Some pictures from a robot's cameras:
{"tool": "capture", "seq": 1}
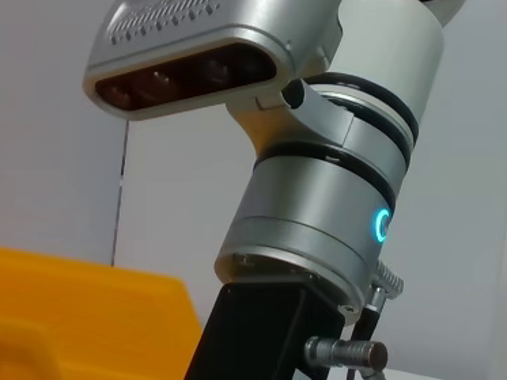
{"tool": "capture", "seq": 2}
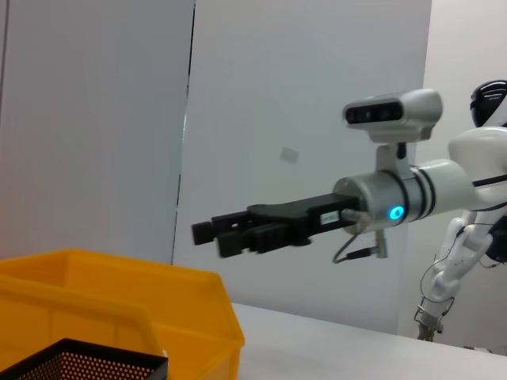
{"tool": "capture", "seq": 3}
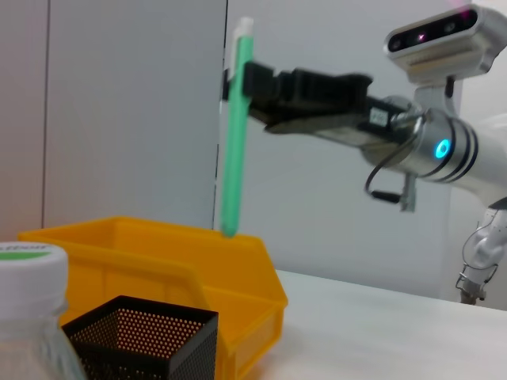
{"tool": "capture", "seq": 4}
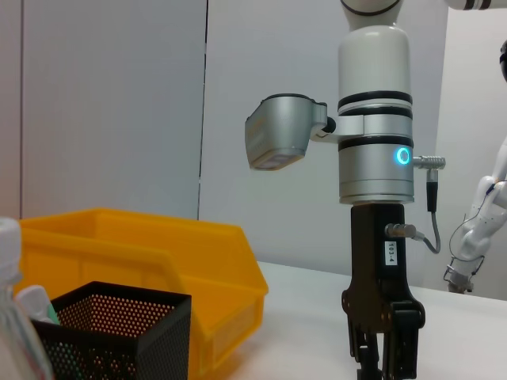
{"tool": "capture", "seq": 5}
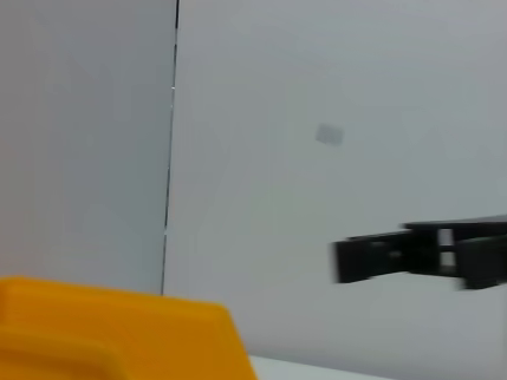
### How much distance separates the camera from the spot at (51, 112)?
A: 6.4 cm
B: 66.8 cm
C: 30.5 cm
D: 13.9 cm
B

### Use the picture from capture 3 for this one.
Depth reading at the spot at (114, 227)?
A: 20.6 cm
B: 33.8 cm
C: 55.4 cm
C

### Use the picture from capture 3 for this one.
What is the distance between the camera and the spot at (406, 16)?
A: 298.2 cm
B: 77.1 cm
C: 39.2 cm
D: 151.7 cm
B

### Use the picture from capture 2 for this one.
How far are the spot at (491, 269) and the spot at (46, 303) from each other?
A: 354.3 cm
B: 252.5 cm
B

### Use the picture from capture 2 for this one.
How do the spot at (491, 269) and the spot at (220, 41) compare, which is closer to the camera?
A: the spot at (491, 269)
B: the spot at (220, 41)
B

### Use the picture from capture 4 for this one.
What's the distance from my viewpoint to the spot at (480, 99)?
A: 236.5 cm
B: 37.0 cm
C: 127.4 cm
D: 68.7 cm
A

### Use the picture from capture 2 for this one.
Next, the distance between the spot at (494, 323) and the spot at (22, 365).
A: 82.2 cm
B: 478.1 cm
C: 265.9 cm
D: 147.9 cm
C

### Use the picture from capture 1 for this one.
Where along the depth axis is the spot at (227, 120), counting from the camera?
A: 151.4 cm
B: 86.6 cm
B

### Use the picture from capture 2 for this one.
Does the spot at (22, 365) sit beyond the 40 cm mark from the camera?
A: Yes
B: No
B

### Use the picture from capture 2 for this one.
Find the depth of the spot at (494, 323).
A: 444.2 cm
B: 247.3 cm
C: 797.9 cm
B

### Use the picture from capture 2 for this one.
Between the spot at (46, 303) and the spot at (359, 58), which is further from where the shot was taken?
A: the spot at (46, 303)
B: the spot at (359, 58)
B

